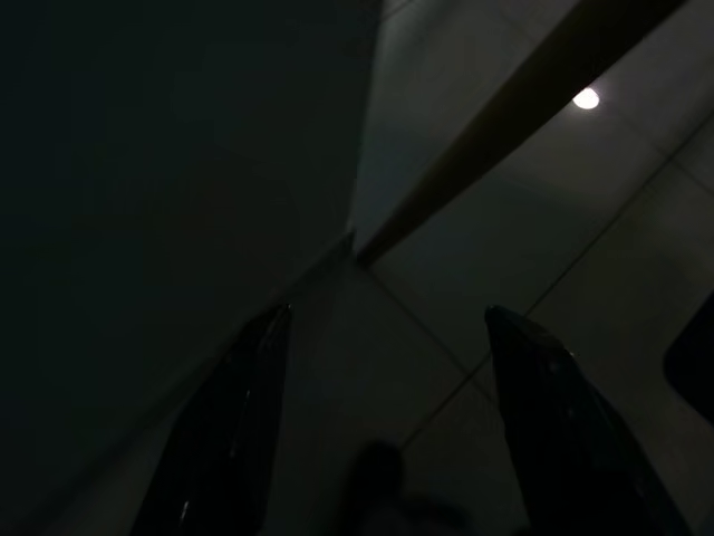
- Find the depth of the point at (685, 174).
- 0.879 metres
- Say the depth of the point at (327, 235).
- 0.608 metres
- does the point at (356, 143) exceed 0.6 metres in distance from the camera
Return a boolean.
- false
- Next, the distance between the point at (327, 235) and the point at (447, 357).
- 0.296 metres
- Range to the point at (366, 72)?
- 0.358 metres
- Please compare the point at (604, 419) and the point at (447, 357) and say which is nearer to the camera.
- the point at (604, 419)
